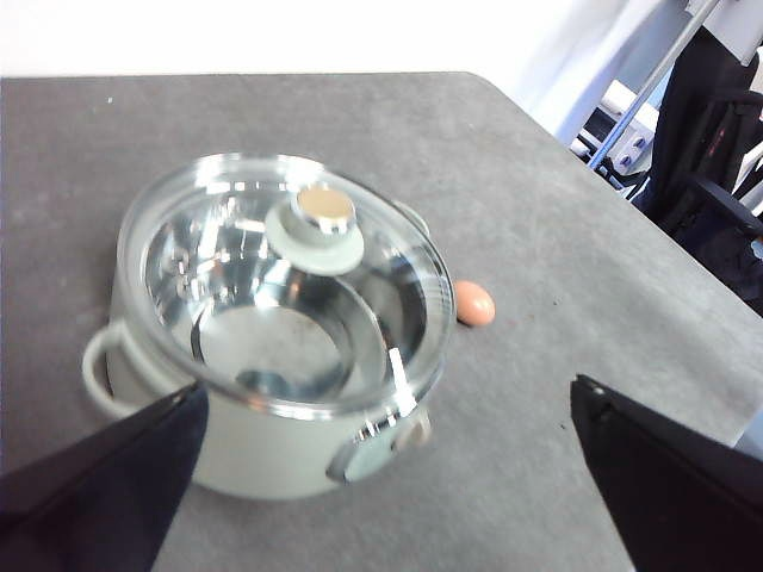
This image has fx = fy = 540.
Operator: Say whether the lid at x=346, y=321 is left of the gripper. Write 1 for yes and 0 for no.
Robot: 1
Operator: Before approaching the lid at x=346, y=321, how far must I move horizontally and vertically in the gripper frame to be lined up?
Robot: 41 millimeters left, 132 millimeters down
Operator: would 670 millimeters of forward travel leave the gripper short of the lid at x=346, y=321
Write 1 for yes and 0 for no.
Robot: 0
